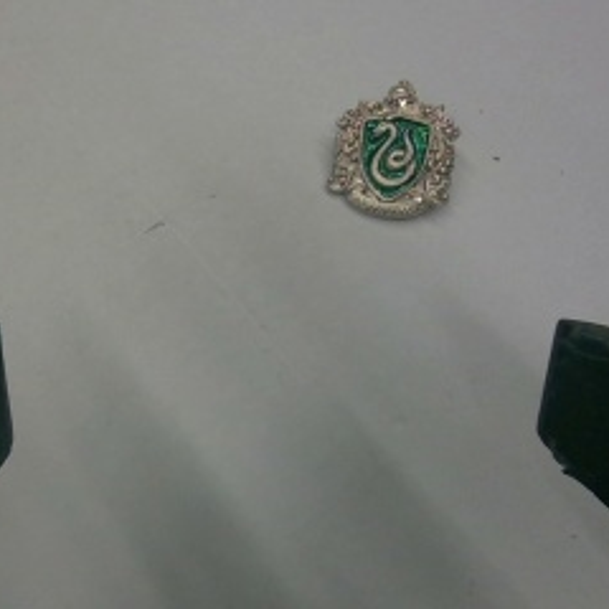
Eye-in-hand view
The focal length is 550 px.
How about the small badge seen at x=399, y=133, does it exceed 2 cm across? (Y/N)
Y
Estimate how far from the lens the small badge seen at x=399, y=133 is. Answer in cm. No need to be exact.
15 cm
